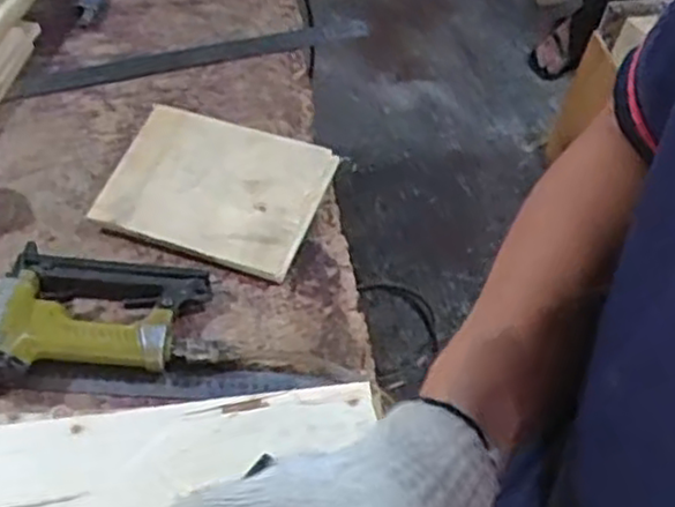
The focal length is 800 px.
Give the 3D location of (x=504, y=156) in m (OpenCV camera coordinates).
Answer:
(0.372, -0.216, 1.843)

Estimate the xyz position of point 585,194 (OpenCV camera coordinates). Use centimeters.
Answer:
(11.9, -2.8, 40.0)

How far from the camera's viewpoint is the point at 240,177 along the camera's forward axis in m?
0.797

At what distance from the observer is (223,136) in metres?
0.834

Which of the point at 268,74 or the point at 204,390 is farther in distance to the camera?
the point at 268,74

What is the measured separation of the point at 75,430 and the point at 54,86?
0.442m

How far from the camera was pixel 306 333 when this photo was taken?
729 millimetres

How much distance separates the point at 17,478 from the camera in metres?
0.597

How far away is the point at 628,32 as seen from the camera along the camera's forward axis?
1.464m

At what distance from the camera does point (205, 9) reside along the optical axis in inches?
38.28

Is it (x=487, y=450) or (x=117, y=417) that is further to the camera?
(x=117, y=417)

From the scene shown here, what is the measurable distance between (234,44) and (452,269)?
35.80 inches

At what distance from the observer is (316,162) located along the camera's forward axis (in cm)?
82.9

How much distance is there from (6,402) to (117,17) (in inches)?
20.39

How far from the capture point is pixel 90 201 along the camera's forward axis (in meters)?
0.805

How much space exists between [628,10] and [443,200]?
512mm

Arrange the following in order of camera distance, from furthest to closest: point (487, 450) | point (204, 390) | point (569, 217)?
1. point (204, 390)
2. point (569, 217)
3. point (487, 450)

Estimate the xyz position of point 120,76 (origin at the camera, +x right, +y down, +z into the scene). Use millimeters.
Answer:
(-249, -203, 908)

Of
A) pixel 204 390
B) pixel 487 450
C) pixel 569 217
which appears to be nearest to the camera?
pixel 487 450

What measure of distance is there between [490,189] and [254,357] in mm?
1211

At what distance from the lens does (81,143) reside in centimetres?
84.7

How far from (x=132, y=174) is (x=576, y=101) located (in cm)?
105.8

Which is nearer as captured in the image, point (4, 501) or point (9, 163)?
point (4, 501)
